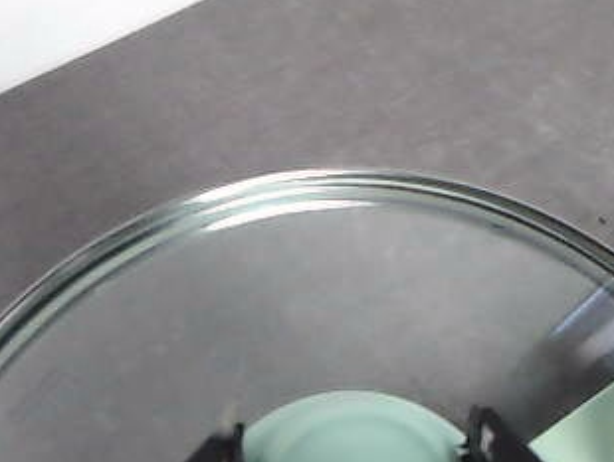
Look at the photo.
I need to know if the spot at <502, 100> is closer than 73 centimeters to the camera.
yes

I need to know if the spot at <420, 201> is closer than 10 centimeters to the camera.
no

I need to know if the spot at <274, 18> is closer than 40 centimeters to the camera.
no

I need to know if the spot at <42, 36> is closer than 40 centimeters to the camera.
no

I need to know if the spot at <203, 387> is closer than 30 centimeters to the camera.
no

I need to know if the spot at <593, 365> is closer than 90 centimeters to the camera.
yes

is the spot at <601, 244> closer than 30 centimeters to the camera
yes

